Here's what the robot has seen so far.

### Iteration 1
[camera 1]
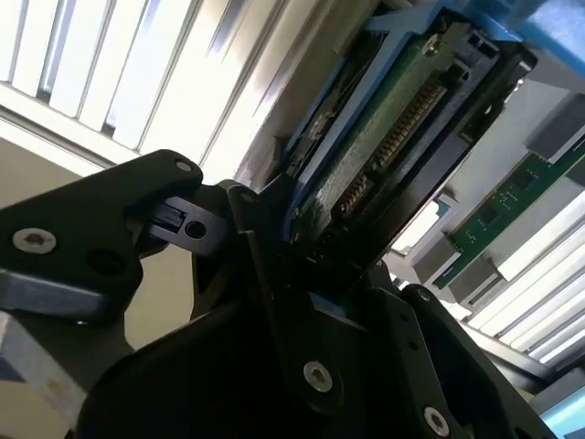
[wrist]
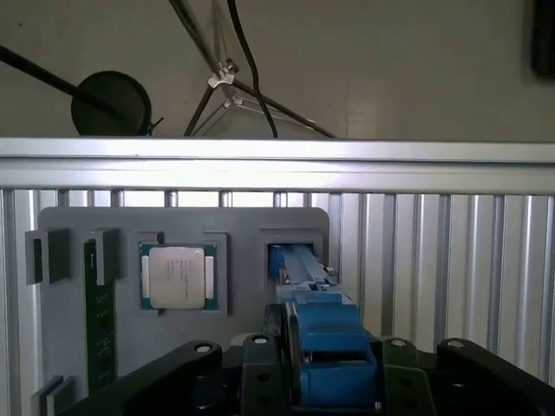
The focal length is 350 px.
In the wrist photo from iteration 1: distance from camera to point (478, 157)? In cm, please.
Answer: 26.0 centimetres

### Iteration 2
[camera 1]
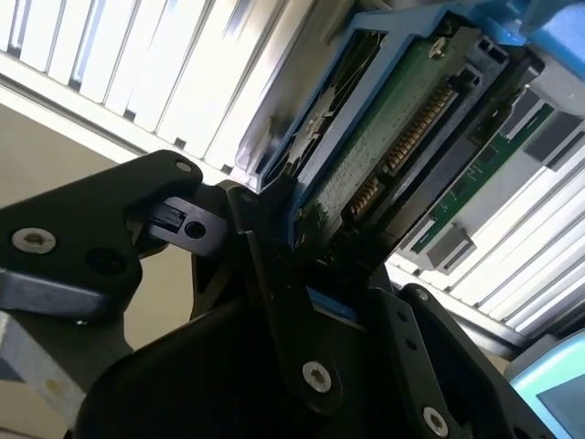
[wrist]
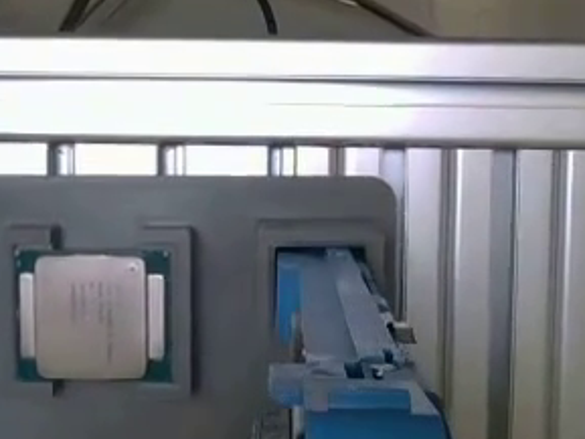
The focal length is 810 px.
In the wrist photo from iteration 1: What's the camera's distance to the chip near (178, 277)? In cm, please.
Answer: 23.4 centimetres
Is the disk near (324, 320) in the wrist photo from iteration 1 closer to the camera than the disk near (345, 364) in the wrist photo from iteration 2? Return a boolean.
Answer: true
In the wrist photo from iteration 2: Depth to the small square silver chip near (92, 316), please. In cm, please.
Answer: 26.4 centimetres
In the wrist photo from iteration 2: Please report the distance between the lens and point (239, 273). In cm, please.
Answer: 27.0 centimetres
